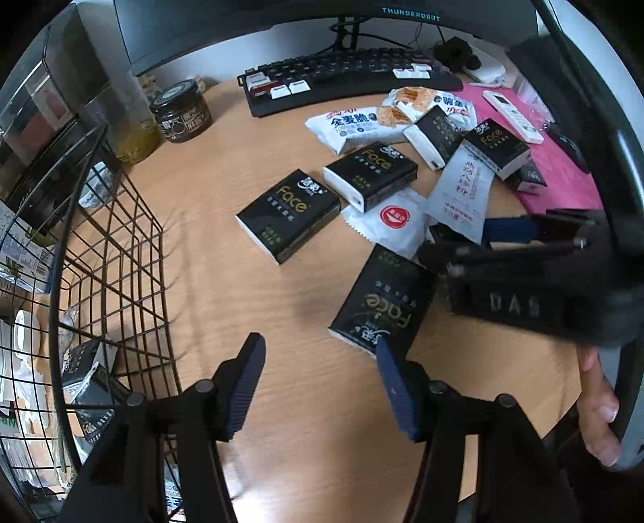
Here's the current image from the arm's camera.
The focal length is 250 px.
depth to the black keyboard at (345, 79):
227 millimeters
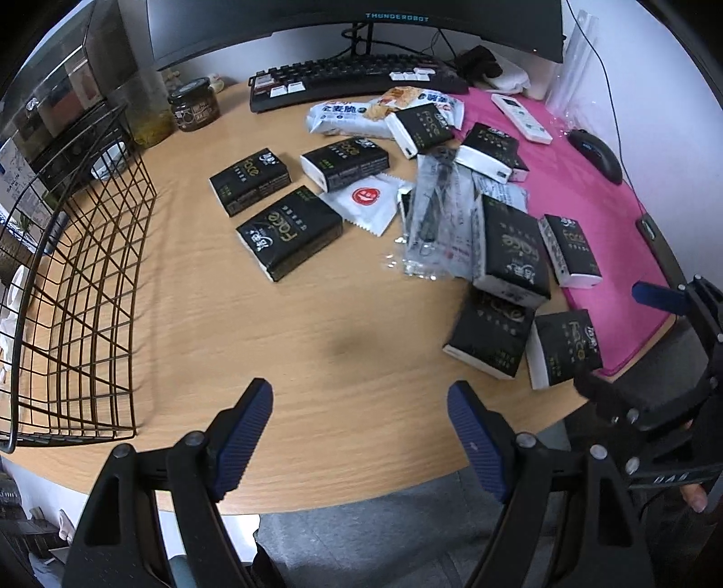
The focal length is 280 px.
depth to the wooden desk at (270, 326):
172 millimeters
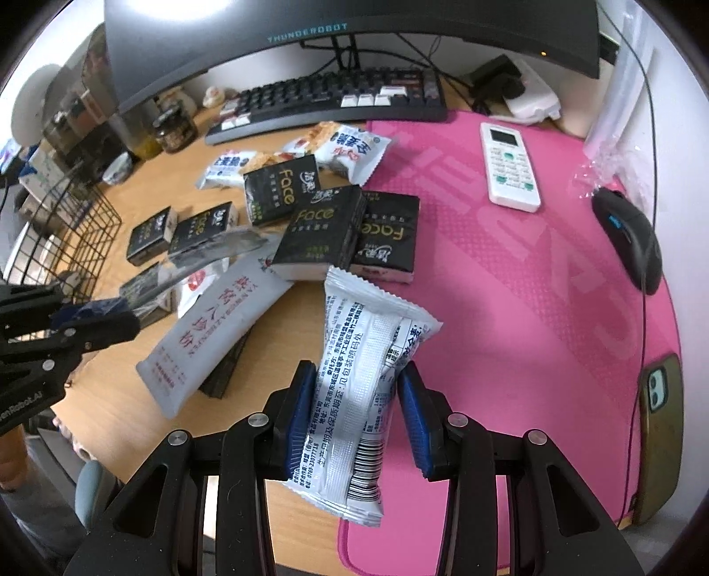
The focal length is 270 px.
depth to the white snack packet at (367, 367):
97 millimeters
